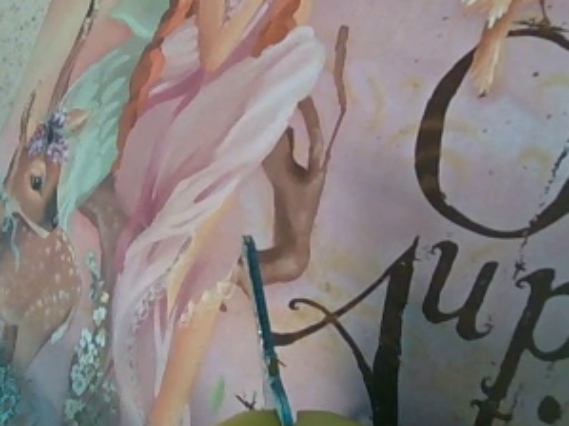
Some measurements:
* **distance camera to the pink tin at pixel (566, 94) (millimetres):** 87
* **the point at (124, 69) to the pink tin at pixel (566, 94) dist (millimetres):** 93
* **farther from camera (the point at (124, 69) vs the point at (408, 35)):** point at (124, 69)
* **the key at pixel (263, 329) camera range (millimetres):** 113
* **the point at (339, 335) z distance from camera (millimetres):** 104
* **the point at (231, 322) depth estimate (millimetres):** 120
